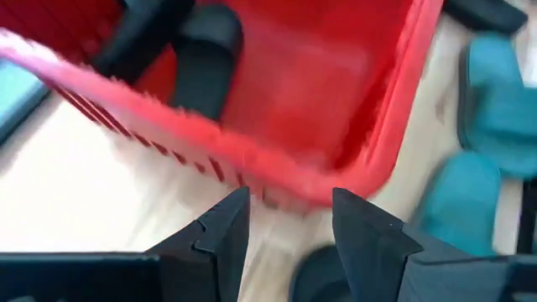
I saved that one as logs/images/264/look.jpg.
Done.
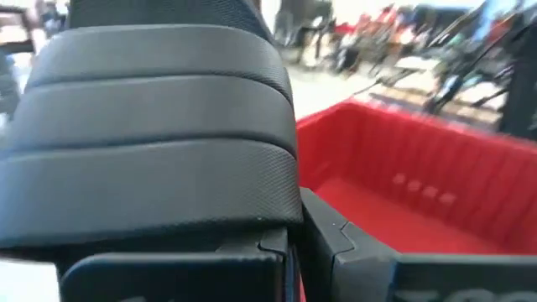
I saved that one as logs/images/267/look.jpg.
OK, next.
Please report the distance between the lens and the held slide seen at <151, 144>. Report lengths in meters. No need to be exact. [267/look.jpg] Its depth is about 0.07m.
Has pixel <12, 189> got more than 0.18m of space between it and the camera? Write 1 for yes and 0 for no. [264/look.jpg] 1
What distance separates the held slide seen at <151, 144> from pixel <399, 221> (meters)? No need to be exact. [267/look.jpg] It comes to 0.59m.
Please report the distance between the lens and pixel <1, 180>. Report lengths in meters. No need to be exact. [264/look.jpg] 0.38m.
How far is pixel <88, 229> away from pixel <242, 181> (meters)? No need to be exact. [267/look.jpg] I get 0.04m.
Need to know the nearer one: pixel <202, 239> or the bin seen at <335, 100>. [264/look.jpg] Closer: pixel <202, 239>
